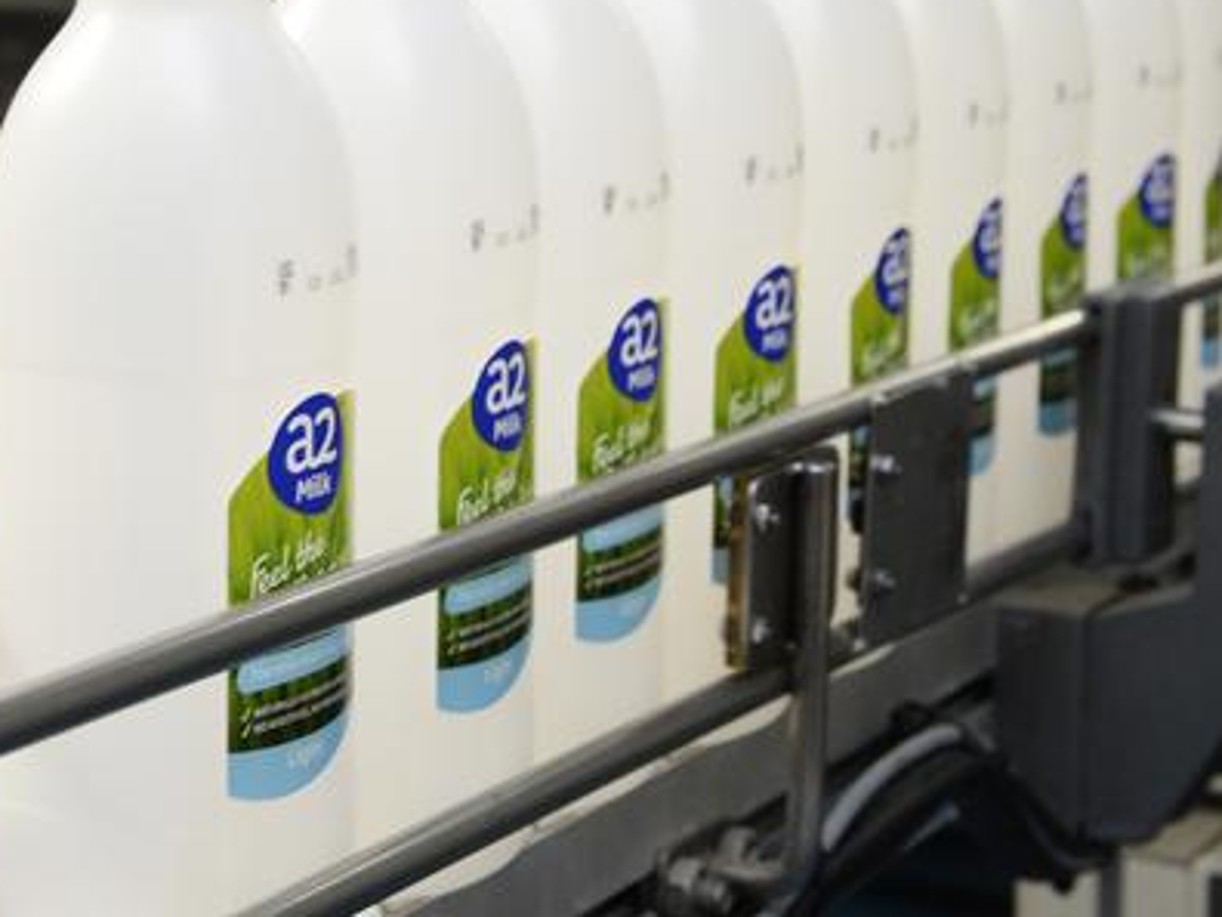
Report the longest visible dimension of the bottle label seen at (282, 560). Measure in meters. A rough figure will do. Tell me briefly.
Estimated 0.09m.
What depth does the camera see the bottle label seen at (282, 560) at in meters? A rough figure will do. Tell me briefly.
About 0.97m from the camera.
